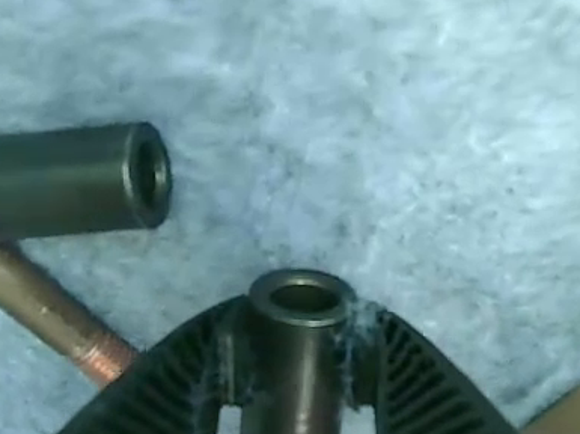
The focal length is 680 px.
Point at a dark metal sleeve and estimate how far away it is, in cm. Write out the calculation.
Position in the image: (101, 177)
Edge pixels: (45, 133), (54, 234)
Span in pixels = sqrt((54 - 45)^2 + (234 - 133)^2) = 101 px
True span: about 1.7 cm
Depth = focal length * true span / span in pixels = 680 * 1.7 / 101 = 11.4 cm
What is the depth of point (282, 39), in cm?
10.6
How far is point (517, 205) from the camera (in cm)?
12.1
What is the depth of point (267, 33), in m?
0.106
